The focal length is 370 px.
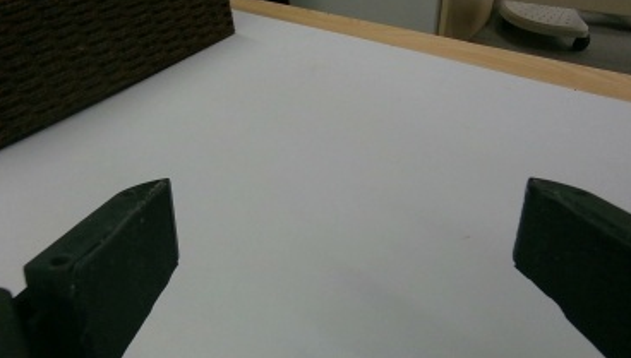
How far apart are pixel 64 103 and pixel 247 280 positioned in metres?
0.31

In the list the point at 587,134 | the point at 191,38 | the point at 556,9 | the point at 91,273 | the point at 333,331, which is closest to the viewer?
the point at 91,273

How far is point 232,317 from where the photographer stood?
0.22m

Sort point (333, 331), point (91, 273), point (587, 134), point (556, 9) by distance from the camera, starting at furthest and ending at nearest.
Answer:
point (556, 9), point (587, 134), point (333, 331), point (91, 273)

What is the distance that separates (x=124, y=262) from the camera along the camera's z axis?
0.235ft

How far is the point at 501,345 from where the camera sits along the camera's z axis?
193 mm

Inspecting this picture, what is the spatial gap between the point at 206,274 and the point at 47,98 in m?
0.28

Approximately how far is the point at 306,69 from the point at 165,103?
16.1 centimetres

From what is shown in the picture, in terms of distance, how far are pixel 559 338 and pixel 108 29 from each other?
46.8 centimetres

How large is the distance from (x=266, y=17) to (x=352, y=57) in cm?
19.8

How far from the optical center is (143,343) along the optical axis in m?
0.21

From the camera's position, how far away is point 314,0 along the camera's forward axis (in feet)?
5.39

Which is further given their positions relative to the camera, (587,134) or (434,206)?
(587,134)

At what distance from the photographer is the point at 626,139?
294 mm

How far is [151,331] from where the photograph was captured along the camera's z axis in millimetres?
217

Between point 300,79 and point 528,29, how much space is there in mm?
1560

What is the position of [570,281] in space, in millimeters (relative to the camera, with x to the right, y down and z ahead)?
(53, 21, 79)

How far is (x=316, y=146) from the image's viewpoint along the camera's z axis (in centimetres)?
32.5

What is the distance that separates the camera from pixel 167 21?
437mm

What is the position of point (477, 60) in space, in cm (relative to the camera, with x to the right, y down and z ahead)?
(18.7, -13.7, 42.6)

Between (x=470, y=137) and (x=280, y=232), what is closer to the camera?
(x=280, y=232)

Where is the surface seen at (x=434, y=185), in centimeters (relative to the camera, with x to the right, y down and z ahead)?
(8.9, 0.5, 27.9)

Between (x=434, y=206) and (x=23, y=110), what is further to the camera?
(x=23, y=110)
